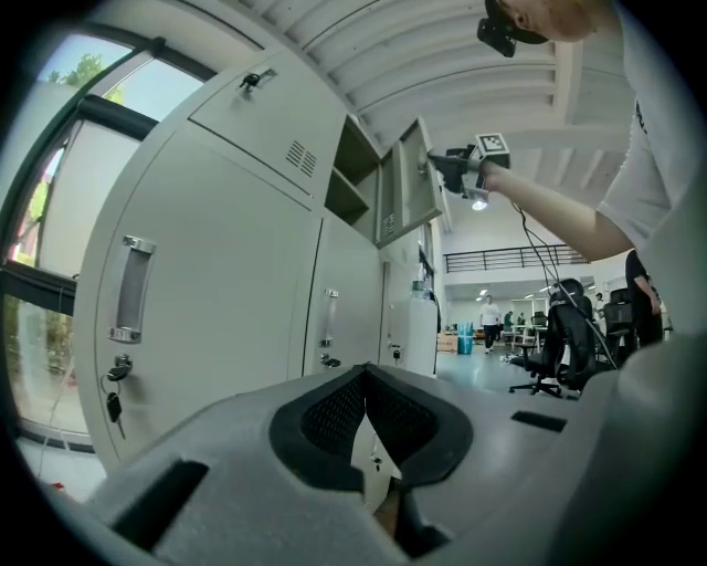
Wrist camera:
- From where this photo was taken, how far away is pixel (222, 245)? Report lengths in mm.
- 177 mm
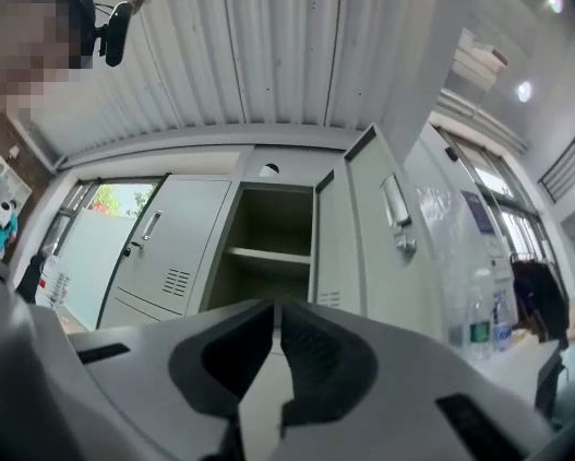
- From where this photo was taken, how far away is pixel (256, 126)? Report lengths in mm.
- 1304 mm
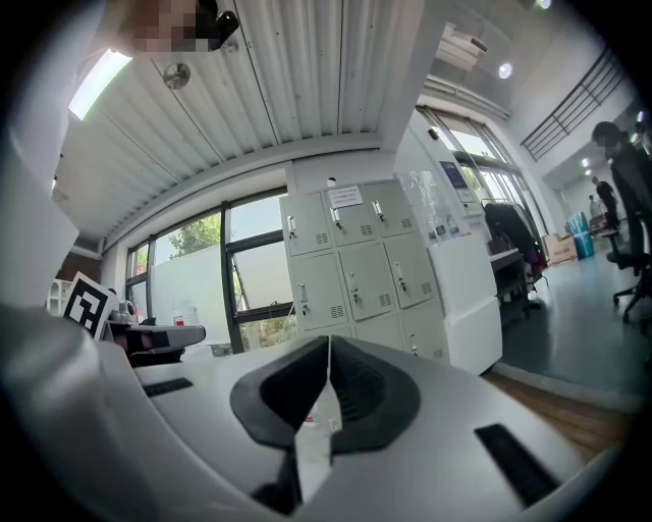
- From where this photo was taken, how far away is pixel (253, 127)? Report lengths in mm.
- 1242 mm
